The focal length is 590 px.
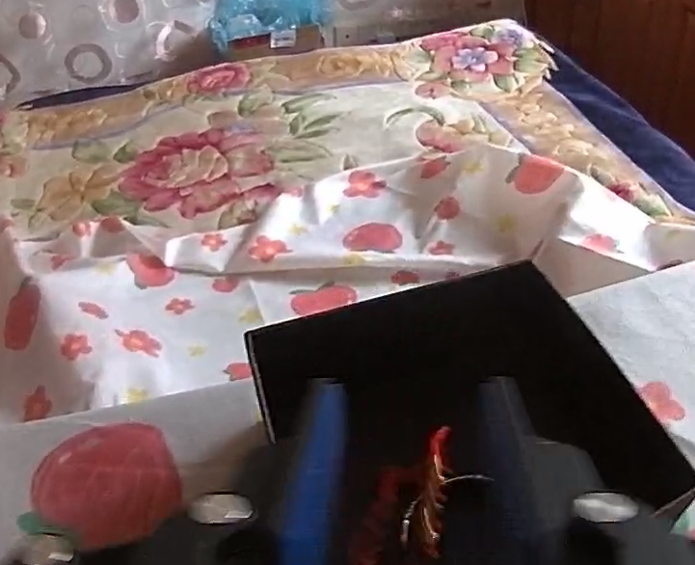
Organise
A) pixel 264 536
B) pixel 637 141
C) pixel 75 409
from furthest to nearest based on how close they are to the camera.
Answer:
pixel 637 141
pixel 75 409
pixel 264 536

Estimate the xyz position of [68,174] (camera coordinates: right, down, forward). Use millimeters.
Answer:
(-520, -190, 1002)

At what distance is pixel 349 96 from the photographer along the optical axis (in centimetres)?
114.7

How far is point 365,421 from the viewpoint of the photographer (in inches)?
10.07

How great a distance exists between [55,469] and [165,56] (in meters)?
1.864

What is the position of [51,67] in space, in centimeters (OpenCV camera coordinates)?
(-101.7, -69.7, 173.1)

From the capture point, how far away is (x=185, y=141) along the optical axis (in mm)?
1063

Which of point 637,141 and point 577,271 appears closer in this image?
point 577,271

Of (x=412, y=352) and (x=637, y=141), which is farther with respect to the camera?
(x=637, y=141)

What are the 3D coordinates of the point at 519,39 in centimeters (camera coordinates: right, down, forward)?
(38.7, -56.0, 124.3)

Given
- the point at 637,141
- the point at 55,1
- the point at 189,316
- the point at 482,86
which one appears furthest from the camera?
the point at 55,1

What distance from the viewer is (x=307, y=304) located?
70.4 centimetres

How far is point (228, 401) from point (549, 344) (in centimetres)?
15.0

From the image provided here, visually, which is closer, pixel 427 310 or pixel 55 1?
pixel 427 310

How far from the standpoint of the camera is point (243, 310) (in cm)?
70.0

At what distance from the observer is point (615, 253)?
0.593 meters

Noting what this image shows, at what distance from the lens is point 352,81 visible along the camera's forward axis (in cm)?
119.4

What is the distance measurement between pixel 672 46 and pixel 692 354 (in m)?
1.508

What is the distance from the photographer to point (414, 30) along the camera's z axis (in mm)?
1965

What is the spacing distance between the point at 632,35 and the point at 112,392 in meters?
1.712

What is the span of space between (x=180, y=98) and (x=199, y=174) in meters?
0.303

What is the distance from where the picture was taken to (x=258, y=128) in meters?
1.075

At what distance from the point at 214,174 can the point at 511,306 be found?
0.800 metres
